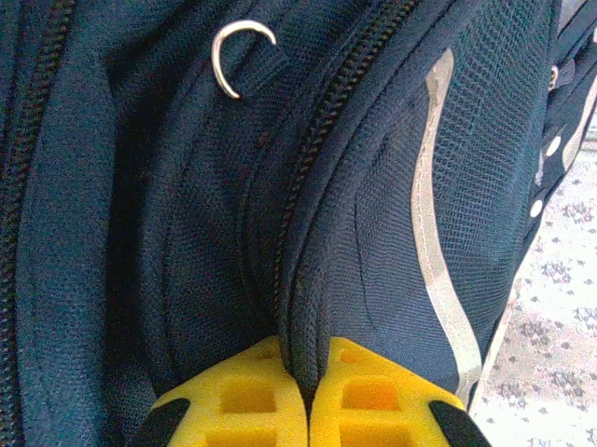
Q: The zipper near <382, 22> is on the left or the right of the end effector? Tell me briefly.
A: From what I can see, right.
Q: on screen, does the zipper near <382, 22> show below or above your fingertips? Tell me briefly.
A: The zipper near <382, 22> appears above the fingertips in the picture.
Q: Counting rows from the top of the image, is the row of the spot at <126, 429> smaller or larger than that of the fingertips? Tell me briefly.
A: The row number is larger for the spot at <126, 429>.
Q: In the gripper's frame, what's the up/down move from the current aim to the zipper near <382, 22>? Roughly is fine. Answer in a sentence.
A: Nudge it 8 centimeters up.
